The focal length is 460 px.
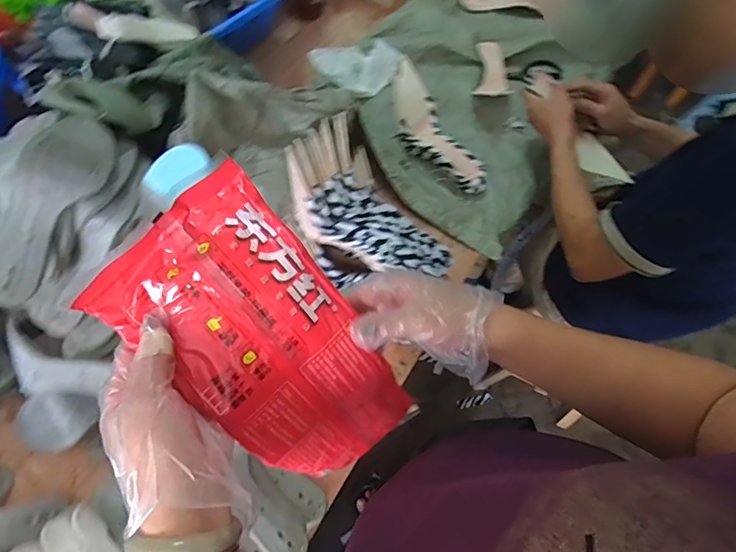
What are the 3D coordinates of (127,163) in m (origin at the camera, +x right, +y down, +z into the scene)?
(-0.317, -0.148, 0.609)

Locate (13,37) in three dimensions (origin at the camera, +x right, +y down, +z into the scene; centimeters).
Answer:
(-60.4, -40.6, 78.8)

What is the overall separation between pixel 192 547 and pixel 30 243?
1.414ft

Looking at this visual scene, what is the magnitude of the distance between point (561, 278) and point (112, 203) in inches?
31.35

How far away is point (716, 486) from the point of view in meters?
0.193

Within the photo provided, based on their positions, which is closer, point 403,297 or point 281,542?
point 403,297

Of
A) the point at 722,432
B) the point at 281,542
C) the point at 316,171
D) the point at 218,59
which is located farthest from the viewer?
the point at 218,59

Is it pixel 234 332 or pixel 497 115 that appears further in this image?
pixel 497 115

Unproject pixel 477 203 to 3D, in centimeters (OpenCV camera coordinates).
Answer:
(21.4, -14.1, 90.2)

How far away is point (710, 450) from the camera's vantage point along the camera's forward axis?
1.089 feet

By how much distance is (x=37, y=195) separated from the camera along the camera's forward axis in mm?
525

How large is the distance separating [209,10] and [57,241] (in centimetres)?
55.8

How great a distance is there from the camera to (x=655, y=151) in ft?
2.997

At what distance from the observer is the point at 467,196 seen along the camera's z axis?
2.892 ft

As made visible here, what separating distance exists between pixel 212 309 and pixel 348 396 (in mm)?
146

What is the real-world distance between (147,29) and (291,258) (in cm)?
65.4

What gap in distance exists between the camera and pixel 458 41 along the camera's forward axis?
1.034 meters

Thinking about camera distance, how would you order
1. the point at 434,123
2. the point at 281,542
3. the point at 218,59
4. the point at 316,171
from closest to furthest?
the point at 281,542
the point at 316,171
the point at 218,59
the point at 434,123

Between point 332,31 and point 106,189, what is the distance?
714 mm

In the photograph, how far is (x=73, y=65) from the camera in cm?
71.1

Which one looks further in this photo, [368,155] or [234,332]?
[368,155]

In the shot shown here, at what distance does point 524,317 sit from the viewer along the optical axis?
1.333 feet

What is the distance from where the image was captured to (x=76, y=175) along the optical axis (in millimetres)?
546
